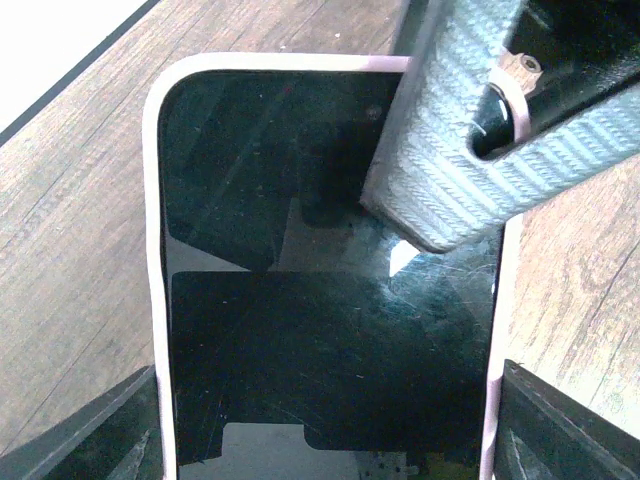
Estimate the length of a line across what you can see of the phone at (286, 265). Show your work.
Actual span ≈ 6.9 cm
Endpoints: (148, 267), (497, 264)
Span in pixels = √((497 − 148)² + (267 − 264)²) = 349 px
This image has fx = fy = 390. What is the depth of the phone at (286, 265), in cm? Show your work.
Depth = focal length × actual span ÷ span in pixels = 390 × 6.9 ÷ 349 = 7.7 cm
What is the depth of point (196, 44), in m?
0.396
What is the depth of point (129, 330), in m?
0.292
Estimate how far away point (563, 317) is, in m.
0.261
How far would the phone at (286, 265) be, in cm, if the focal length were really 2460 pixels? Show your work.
Depth = focal length × actual span ÷ span in pixels = 2460 × 6.9 ÷ 349 = 48.6 cm
